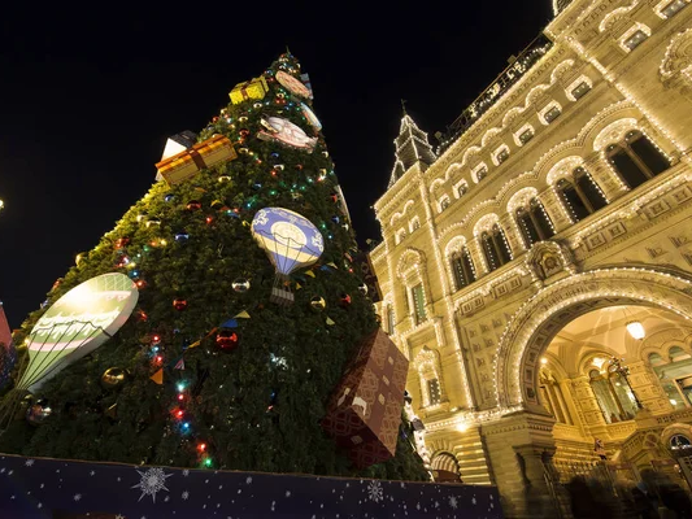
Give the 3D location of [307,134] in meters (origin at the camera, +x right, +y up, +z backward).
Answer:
(-0.87, 2.73, -7.31)

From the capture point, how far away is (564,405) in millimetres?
14517

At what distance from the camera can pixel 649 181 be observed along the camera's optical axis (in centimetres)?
940

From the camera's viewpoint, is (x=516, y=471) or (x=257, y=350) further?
(x=516, y=471)

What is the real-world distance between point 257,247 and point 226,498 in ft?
9.62

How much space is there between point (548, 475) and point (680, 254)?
6.51 meters

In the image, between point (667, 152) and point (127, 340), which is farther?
point (667, 152)

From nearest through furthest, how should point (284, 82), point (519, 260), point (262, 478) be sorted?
point (262, 478)
point (284, 82)
point (519, 260)

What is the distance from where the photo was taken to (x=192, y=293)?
370 centimetres

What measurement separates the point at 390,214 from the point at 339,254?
14.2m

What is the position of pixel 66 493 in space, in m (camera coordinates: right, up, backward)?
(-1.35, -1.13, -1.57)

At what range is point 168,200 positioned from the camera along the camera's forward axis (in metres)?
4.86

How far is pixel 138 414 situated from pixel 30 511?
1.29 m

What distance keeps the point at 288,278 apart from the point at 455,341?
10150 mm

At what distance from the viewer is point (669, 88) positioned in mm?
9544

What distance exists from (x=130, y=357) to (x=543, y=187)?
13.0 m

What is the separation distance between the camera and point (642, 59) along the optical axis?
1040 cm

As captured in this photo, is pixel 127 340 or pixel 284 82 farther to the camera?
pixel 284 82

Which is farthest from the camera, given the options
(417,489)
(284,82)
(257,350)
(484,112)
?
(484,112)

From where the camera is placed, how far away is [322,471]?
10.6 ft

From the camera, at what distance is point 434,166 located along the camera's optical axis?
17002mm

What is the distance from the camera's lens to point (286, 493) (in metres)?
2.15

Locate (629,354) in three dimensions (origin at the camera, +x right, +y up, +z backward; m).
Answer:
(11.75, -3.97, -14.66)
